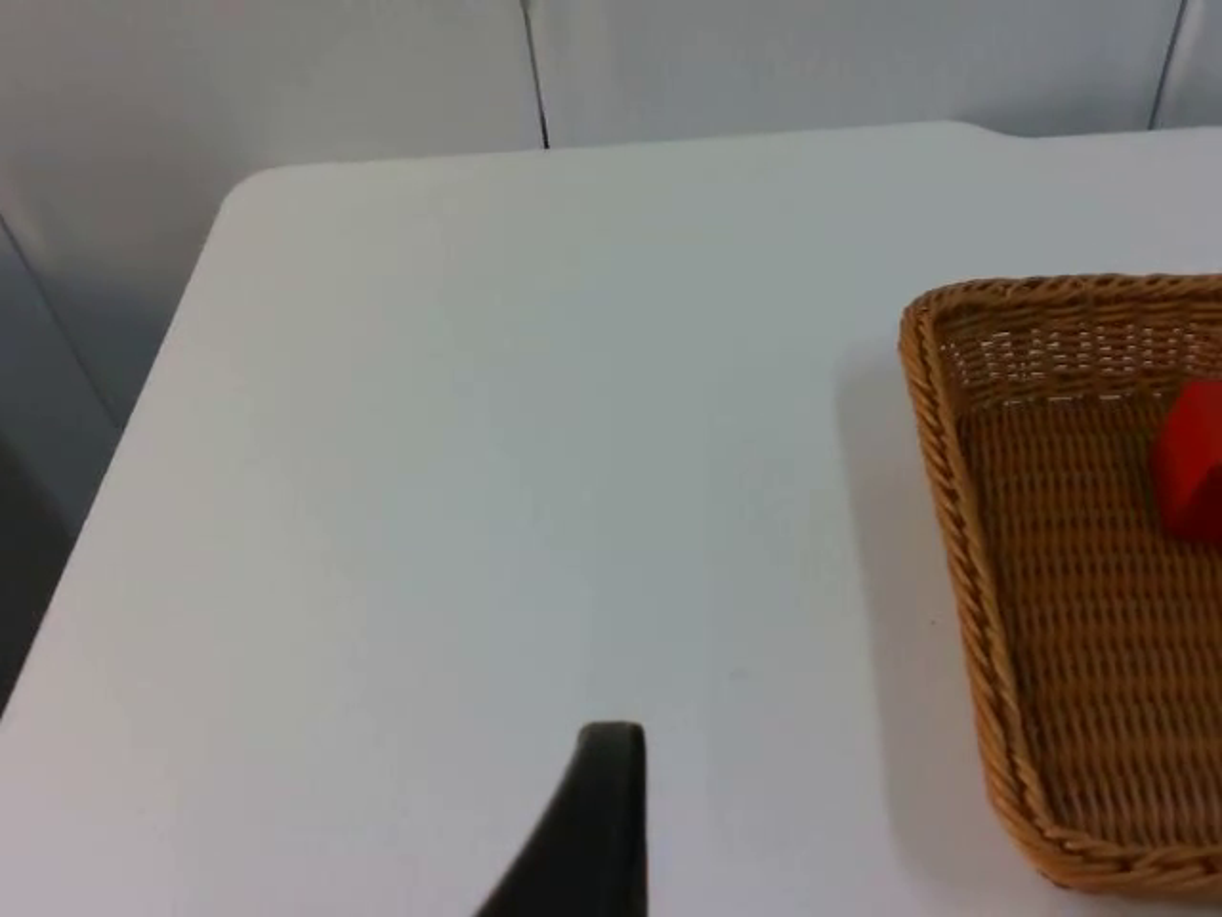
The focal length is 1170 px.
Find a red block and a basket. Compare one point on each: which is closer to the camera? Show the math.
Red block: at (1186, 459), depth ≈ 49.1 cm
Basket: at (1045, 381), depth ≈ 56.9 cm
Depths: 49.1 < 56.9
Answer: red block
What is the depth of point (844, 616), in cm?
50.7
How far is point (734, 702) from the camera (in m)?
0.482
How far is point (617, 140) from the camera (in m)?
0.780
